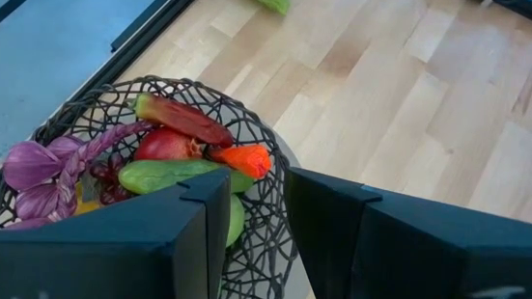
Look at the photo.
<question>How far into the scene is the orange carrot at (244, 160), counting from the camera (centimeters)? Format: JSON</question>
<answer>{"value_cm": 33.2}</answer>
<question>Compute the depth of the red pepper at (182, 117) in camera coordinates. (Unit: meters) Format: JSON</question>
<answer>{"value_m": 0.369}</answer>
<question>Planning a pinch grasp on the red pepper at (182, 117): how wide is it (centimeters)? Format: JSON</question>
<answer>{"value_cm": 3.4}</answer>
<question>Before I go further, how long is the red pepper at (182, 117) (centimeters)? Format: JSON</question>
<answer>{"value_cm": 11.9}</answer>
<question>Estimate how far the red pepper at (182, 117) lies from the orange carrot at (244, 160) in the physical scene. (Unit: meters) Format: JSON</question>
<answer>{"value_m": 0.094}</answer>
